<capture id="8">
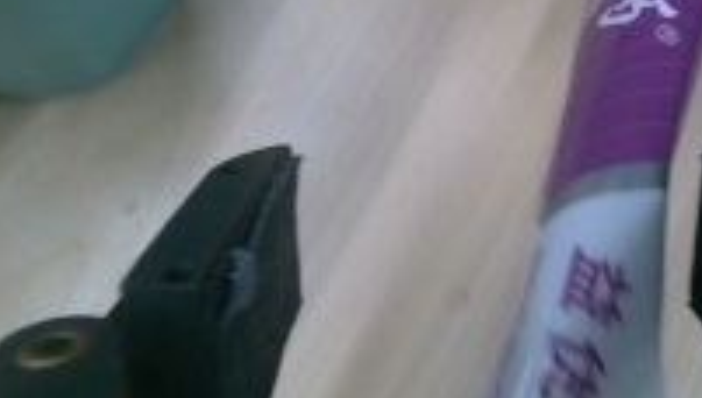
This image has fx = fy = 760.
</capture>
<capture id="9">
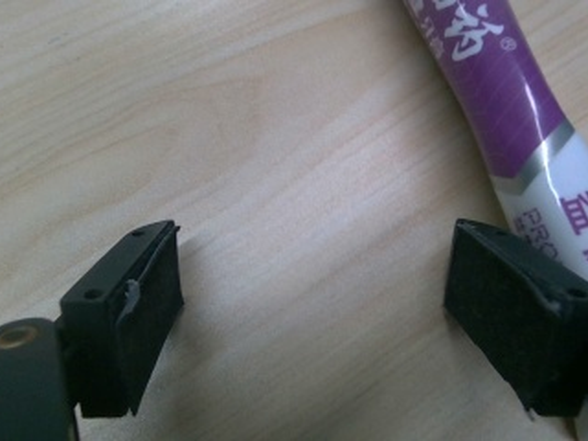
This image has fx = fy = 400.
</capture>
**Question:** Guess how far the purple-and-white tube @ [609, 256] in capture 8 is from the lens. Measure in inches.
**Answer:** 4.3

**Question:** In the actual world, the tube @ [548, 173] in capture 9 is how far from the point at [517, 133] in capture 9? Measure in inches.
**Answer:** 0.4

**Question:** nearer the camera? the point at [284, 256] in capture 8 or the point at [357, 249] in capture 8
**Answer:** point at [284, 256] in capture 8

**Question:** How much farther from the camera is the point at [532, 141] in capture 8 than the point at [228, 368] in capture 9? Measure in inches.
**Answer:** 4.1

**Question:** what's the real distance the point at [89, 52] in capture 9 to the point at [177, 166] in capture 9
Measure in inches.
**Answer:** 1.9

